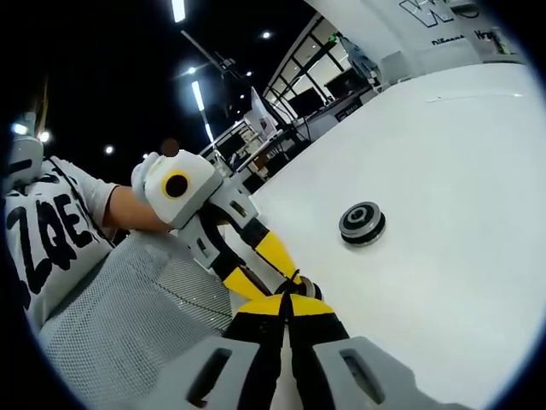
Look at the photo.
In this image, is point x=211, y=79 over 400cm away from the camera? True or false? Answer: False
Point x=407, y=271 and point x=392, y=150: how much farther off is the second one (cm)? Answer: 13.4
which one is more distant point x=196, y=183 or point x=366, y=333 Answer: point x=196, y=183
How much is the distance from point x=407, y=271 to point x=211, y=79 (cm)? Answer: 381.2
